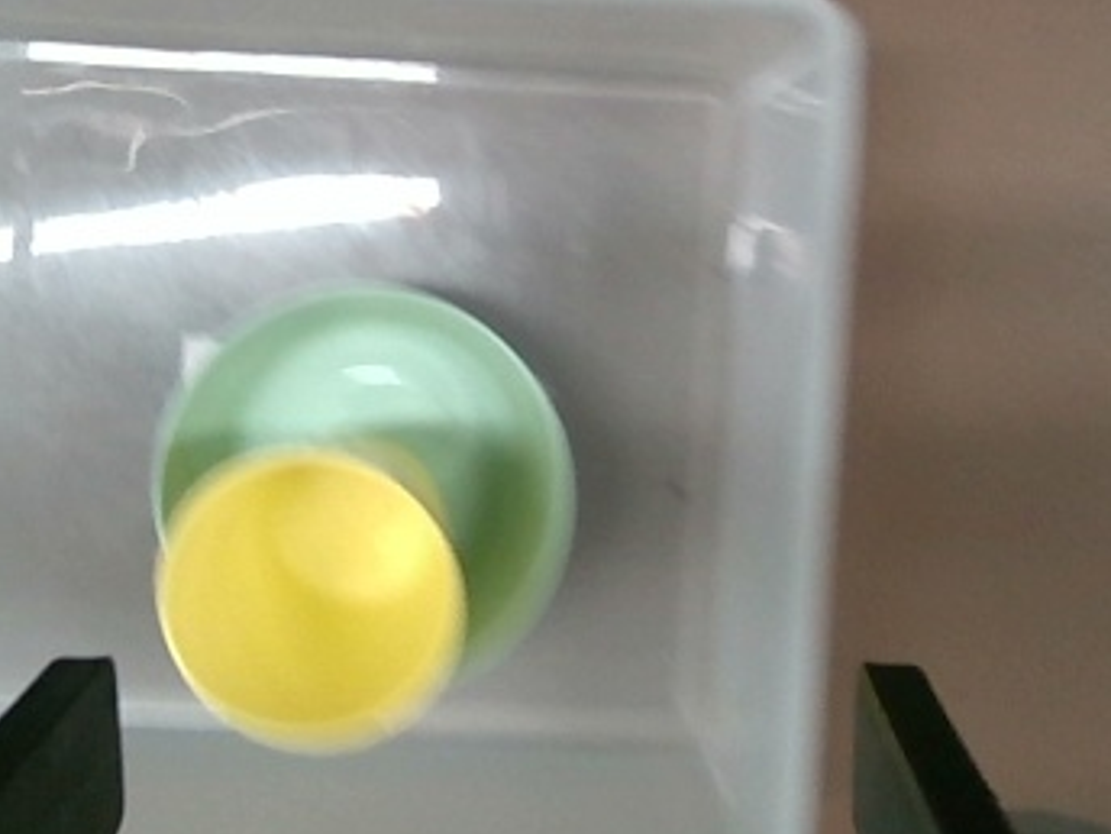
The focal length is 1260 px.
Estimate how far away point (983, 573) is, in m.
0.415
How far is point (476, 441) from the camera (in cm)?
40.4
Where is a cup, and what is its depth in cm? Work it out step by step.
Location: (314, 599)
Edges: (156, 599), (463, 599)
Size in the image = 463 - 156 = 307 px
Physical size ~ 7.4 cm
Depth = focal length * physical size / size in the image = 1260 * 7.4 / 307 = 30.4 cm
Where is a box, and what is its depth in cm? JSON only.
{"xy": [805, 447], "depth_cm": 32.0}
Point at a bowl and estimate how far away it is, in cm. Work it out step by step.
Location: (479, 447)
Edges: (197, 372), (570, 542)
Size in the image = sqrt((570 - 197)**2 + (542 - 372)**2) = 410 px
Physical size ~ 13.0 cm
Depth = focal length * physical size / size in the image = 1260 * 13.0 / 410 = 40.0 cm
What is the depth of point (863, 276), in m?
0.411
